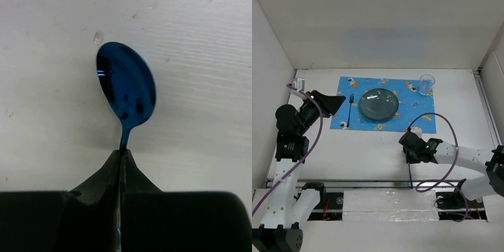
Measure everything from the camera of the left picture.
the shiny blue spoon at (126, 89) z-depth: 5.1 in
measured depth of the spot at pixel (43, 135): 6.8 in
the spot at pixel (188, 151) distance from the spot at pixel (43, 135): 4.7 in
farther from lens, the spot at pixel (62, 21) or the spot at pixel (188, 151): the spot at pixel (188, 151)
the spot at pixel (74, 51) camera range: 5.6 in
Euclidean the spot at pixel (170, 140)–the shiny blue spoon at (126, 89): 2.3 in
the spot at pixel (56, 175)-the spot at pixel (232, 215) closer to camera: the spot at pixel (232, 215)
